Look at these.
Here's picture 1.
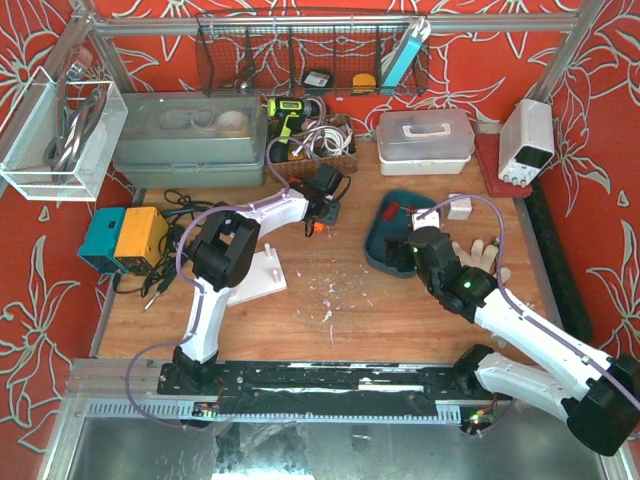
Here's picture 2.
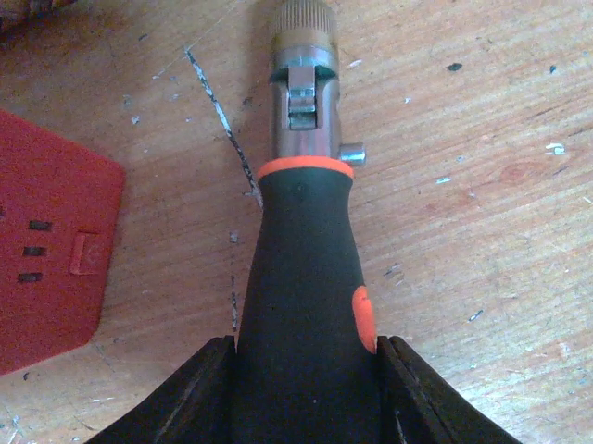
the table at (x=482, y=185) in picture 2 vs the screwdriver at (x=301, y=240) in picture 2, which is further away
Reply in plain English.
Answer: The table.
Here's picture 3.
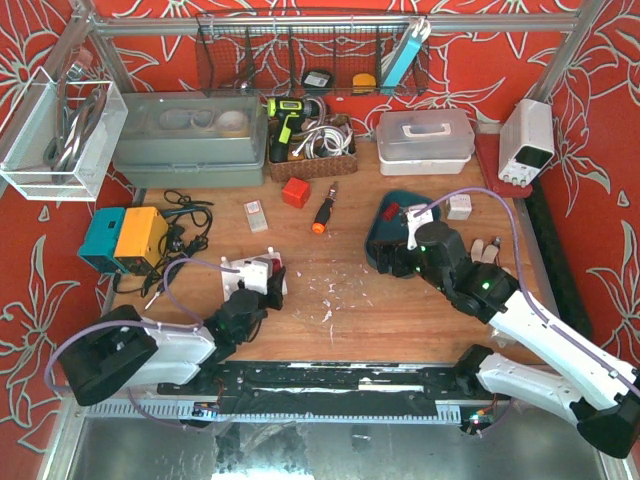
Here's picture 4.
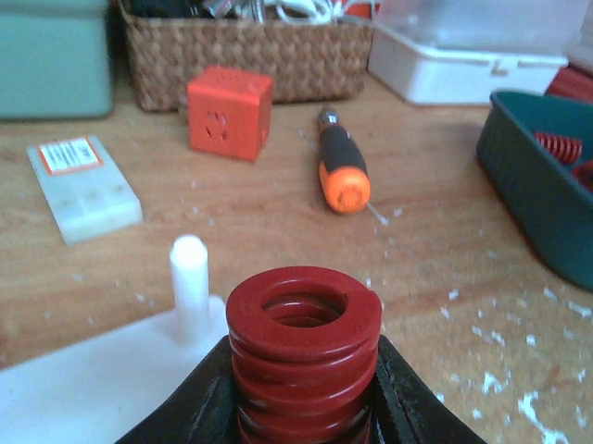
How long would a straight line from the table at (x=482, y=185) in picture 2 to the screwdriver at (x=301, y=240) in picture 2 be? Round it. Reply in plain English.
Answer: Around 0.07 m, point to point.
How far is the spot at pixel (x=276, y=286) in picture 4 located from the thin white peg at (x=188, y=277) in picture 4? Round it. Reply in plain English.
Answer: The distance is about 0.07 m.
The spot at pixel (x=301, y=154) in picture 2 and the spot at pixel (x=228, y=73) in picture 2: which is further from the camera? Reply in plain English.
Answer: The spot at pixel (x=228, y=73) in picture 2 lies farther out.
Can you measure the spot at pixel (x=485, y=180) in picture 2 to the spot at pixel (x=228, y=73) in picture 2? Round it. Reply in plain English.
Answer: Approximately 0.09 m.
